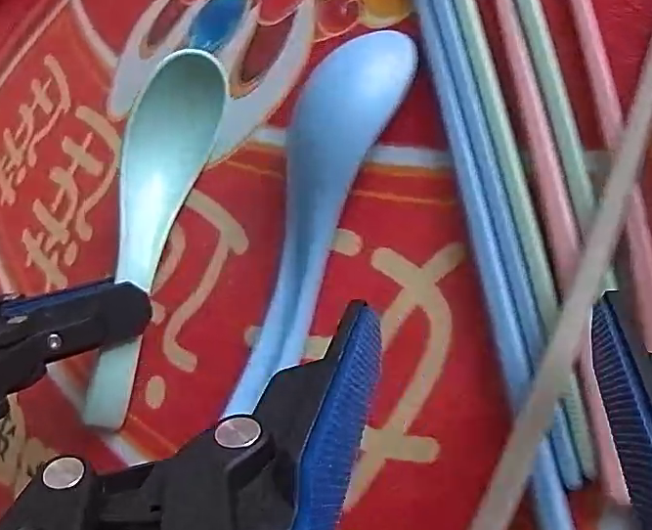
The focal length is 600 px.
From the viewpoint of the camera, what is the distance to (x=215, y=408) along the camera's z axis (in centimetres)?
19.9

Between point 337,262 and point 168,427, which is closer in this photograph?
point 337,262

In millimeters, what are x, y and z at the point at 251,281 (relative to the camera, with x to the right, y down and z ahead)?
(-25, 6, 202)

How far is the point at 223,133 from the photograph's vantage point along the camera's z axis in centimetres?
22.9

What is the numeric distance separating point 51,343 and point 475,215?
0.137 metres

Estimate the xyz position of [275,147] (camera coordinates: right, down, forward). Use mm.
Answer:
(-19, -41, 211)

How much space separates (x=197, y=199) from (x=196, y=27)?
8.9 cm

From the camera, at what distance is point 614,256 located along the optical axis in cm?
13.6

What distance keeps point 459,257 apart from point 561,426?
0.055 meters

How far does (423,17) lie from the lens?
0.603ft

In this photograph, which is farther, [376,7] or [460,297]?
[376,7]

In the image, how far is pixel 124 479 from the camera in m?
0.086

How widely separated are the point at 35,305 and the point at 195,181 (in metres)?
0.079

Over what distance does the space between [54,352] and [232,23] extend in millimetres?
153

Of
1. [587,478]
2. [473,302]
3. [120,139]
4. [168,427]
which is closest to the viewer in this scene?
[587,478]

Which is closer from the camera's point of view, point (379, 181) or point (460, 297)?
point (460, 297)

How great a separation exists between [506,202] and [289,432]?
0.314 ft

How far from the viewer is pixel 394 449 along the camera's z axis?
16.1cm

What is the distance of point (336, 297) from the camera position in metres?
0.182

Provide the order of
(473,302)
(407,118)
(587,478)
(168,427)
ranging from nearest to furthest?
(587,478), (473,302), (407,118), (168,427)

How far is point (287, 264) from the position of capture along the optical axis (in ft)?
0.622

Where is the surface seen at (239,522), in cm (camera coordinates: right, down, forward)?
(-1.3, 3.4, 7.5)

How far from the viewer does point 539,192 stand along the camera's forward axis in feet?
0.499
